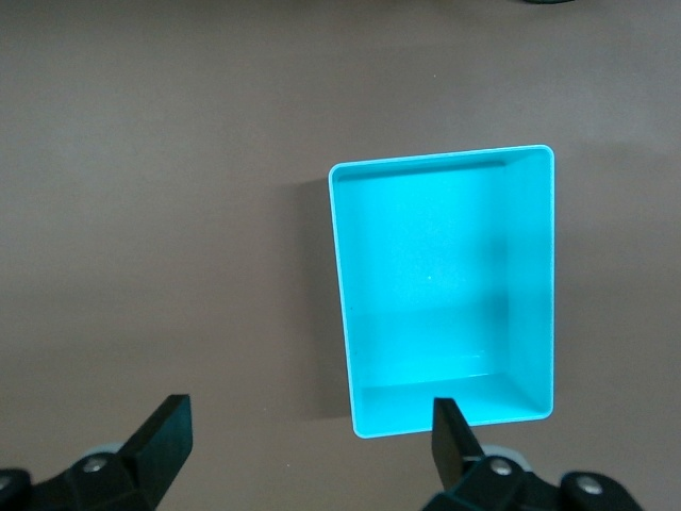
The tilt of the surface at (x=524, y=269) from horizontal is 89°.
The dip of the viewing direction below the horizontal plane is 81°.
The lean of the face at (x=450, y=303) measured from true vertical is 89°.
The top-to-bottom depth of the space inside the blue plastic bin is 0.101m.
